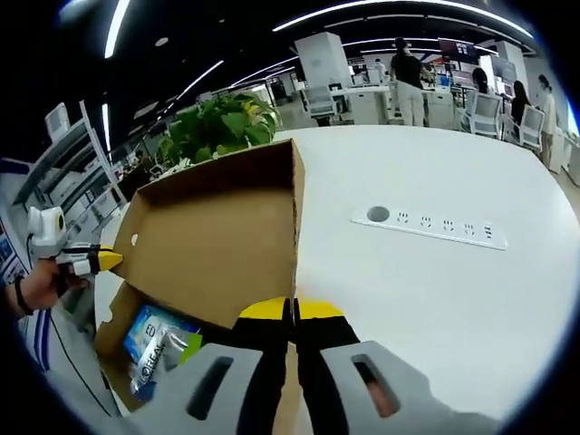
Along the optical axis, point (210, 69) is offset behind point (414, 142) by one hundred thirty-two inches.
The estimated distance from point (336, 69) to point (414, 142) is one hundred ninety-three inches.
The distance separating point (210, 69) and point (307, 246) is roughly two hundred thirty-one inches.
